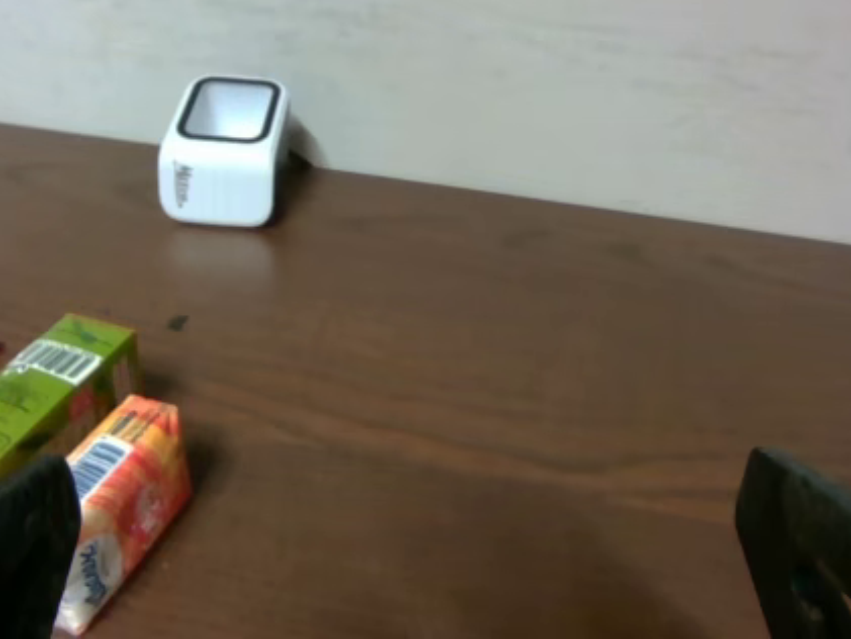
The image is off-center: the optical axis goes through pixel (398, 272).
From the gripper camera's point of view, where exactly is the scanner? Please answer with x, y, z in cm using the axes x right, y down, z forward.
(-12.6, -9.0, 48.5)
